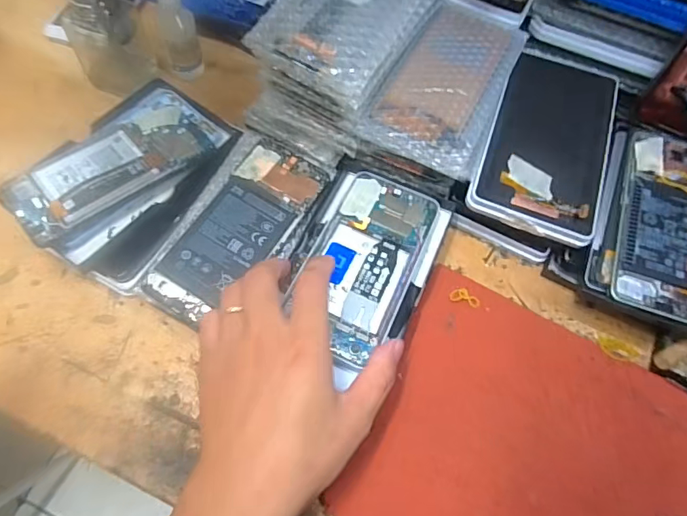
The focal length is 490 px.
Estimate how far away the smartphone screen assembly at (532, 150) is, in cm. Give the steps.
Edge pixels: (578, 67), (523, 231)
Actual size ≈ 15.0 cm
Size in the image = √((578 − 523)² + (231 − 67)²) = 173 px
Depth = focal length × actual size / size in the image = 490 × 15.0 / 173 = 42.5 cm
